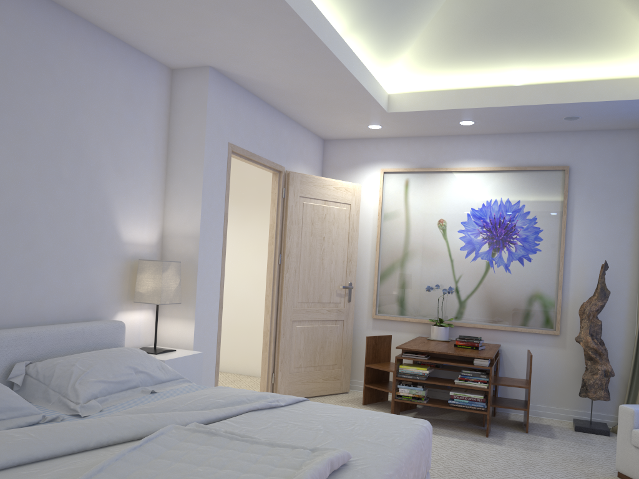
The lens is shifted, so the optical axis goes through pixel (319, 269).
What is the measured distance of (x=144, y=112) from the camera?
11.7 ft

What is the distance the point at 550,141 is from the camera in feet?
15.9

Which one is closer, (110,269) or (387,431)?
(387,431)

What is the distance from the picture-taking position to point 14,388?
254 centimetres

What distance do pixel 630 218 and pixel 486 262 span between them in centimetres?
121

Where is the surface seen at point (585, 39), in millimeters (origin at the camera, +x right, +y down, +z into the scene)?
(1852, -1602, 3854)

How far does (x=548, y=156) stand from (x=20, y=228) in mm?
4155

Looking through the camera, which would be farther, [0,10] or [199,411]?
[0,10]

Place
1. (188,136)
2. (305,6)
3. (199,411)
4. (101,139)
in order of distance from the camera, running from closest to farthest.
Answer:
1. (199,411)
2. (305,6)
3. (101,139)
4. (188,136)

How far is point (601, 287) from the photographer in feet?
14.8

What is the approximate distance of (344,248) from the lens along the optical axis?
5237 millimetres

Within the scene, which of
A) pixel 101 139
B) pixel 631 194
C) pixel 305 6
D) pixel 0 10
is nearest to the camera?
pixel 0 10

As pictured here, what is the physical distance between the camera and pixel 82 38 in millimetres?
3065

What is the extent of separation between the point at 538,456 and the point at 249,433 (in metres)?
2.46

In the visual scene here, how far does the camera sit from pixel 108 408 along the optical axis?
250 centimetres

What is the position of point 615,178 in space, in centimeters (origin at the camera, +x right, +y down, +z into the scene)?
(249, -77, 465)

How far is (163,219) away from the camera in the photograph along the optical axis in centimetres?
380

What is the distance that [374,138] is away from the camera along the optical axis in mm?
5440

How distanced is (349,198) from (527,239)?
1645mm

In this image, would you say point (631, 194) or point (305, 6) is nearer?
point (305, 6)

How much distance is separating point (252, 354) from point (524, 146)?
11.1 ft

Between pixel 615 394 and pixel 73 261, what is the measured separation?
4.29 m

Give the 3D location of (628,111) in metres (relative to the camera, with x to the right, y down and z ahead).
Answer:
(2.32, -1.18, 4.16)
